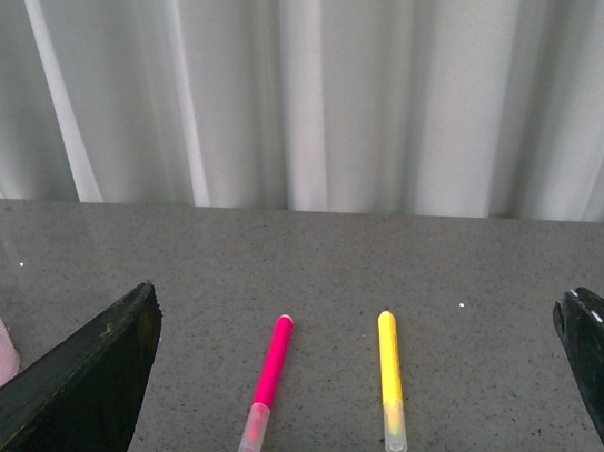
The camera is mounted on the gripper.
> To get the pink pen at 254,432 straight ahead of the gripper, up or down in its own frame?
down
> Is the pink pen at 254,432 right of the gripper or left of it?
left
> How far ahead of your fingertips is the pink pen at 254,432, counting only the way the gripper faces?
0.14m
